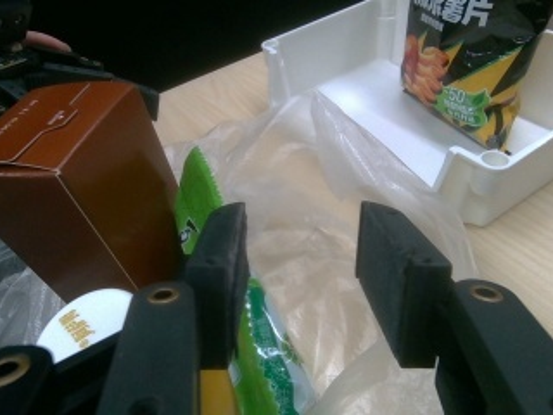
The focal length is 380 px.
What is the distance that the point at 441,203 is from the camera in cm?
16.7

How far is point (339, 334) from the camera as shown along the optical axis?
253 millimetres

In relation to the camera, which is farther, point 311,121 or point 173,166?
point 173,166

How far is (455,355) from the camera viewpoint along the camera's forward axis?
69 mm

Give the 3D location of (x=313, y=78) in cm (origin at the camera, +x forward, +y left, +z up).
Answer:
(47.1, -4.6, 16.1)

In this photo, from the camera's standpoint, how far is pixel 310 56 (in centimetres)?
45.0

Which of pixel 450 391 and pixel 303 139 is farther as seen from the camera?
pixel 303 139

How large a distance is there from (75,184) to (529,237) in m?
0.310

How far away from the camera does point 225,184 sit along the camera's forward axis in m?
0.253

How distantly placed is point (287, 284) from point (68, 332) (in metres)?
0.203

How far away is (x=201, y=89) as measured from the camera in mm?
533

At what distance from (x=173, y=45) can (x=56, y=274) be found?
128.6cm

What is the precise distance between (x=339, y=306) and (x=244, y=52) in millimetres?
1340

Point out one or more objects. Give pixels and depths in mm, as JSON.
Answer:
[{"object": "green packet", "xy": [196, 197], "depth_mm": 162}]

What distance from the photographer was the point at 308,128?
0.755 feet

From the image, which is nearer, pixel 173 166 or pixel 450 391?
pixel 450 391

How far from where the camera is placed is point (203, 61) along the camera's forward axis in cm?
135.6

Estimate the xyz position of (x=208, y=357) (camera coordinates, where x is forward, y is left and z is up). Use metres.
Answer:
(0.076, 0.014, -0.030)
